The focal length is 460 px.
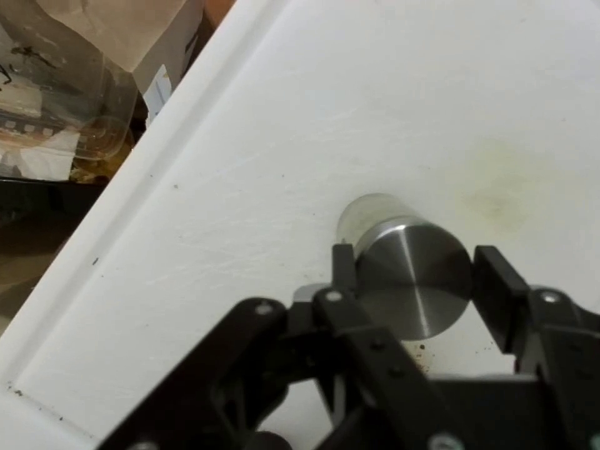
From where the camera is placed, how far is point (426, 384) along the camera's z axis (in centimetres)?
8.2

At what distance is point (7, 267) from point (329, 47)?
40.1 cm

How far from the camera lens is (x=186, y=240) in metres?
0.255

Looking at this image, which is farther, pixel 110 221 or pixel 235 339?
pixel 110 221

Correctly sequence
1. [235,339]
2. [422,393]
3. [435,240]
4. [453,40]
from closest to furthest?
1. [422,393]
2. [235,339]
3. [435,240]
4. [453,40]

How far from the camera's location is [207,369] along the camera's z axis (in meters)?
0.096

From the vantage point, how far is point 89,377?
0.895 feet

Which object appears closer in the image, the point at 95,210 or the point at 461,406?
the point at 461,406

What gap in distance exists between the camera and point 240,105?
24.1cm

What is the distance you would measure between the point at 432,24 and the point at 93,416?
0.953 ft

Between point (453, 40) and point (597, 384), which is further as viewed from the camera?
point (453, 40)

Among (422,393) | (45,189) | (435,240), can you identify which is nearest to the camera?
(422,393)

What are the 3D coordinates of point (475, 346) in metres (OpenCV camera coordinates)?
(0.106, 0.073, 0.269)

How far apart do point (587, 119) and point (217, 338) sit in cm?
23.8

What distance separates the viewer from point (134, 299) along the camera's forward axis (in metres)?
0.263

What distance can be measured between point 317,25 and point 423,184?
9.9 centimetres

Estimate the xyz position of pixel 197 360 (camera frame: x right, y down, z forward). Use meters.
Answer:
(-0.022, 0.029, 0.099)

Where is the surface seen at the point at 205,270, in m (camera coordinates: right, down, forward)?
(-0.052, 0.026, 0.258)

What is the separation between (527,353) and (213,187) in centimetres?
18.0

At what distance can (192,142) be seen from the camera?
24.5cm

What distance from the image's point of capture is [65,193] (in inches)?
16.09

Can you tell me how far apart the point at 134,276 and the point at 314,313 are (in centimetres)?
16.7

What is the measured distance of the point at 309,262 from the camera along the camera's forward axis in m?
0.257
